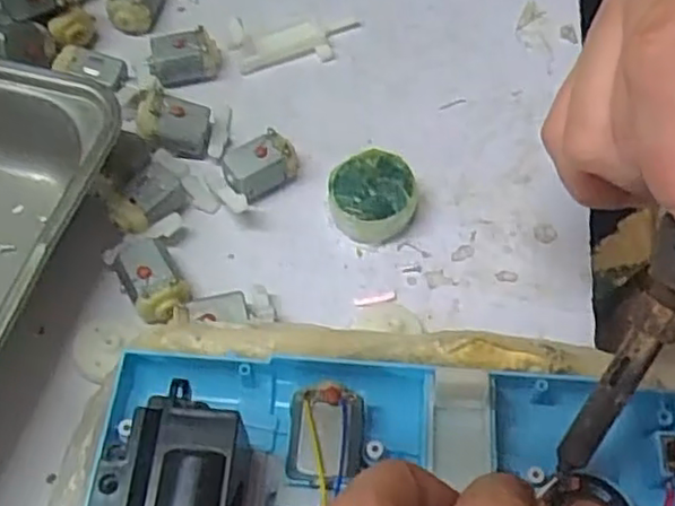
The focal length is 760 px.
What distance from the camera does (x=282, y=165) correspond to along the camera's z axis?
0.956 feet

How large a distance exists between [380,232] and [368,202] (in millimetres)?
14

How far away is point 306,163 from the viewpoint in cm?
30.8

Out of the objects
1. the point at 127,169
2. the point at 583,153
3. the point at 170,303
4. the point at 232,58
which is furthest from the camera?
the point at 232,58

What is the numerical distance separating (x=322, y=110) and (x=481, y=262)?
96 millimetres

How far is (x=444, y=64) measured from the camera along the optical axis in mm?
337

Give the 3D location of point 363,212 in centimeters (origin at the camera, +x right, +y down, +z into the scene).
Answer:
(1.0, -1.5, 27.9)

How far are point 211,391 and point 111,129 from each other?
10.3cm

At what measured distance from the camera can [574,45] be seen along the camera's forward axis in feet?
1.119

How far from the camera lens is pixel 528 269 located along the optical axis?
286 mm

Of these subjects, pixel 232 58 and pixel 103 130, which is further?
pixel 232 58

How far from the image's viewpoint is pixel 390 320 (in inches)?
10.48

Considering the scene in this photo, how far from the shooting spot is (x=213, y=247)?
0.289 meters

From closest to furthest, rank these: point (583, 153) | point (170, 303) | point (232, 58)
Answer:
point (583, 153) < point (170, 303) < point (232, 58)

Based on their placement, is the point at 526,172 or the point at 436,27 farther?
the point at 436,27

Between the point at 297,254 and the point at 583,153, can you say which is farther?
the point at 297,254

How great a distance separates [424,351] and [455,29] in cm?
18.4

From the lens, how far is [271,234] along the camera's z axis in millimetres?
292

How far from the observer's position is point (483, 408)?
0.214 meters

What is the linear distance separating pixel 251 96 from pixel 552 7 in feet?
0.483

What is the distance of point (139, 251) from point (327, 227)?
7.1cm

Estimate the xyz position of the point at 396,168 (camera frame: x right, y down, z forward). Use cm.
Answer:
(2.2, -3.2, 28.9)

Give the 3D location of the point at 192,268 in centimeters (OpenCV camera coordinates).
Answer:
(-5.4, 0.6, 28.4)
